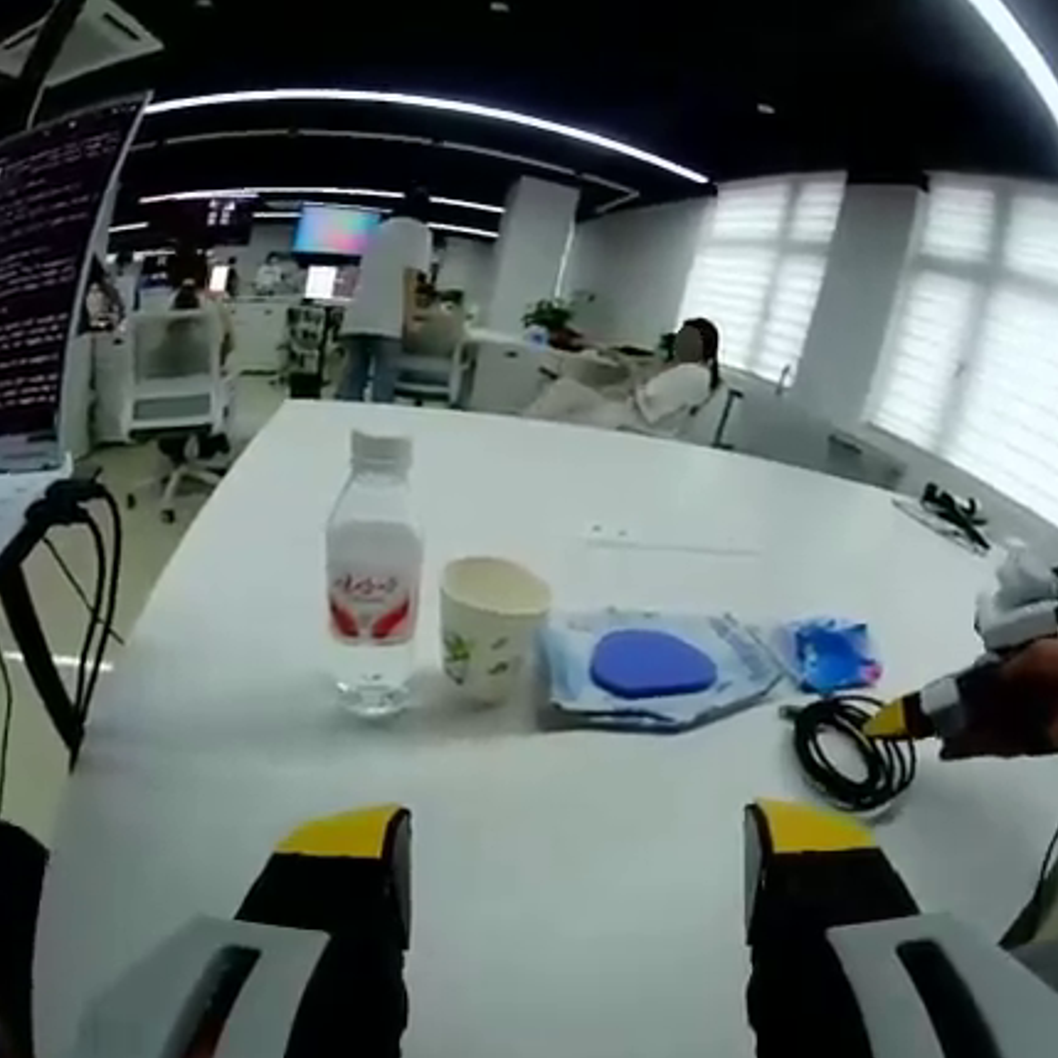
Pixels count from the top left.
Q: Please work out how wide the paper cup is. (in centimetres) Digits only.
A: 5.8
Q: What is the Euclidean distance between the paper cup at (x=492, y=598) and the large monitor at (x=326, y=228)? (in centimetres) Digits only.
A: 328.1
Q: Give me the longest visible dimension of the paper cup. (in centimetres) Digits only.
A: 9.5
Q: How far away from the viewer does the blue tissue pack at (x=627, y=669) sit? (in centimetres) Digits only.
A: 39.5
